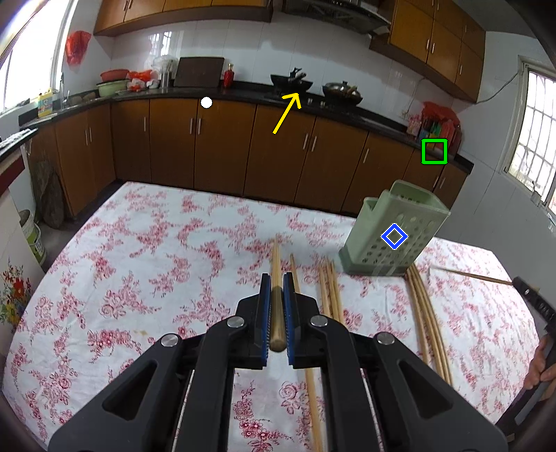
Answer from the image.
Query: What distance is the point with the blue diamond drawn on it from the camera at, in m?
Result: About 0.27 m.
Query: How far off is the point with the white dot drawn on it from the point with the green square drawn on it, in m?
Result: About 1.77 m.
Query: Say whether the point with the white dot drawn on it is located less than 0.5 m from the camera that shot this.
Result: No.
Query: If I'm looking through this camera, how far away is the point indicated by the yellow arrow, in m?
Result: About 1.33 m.
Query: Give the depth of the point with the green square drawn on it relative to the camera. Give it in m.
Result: About 1.35 m.
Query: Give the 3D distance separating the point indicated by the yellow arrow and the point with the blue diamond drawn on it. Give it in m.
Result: About 1.43 m.
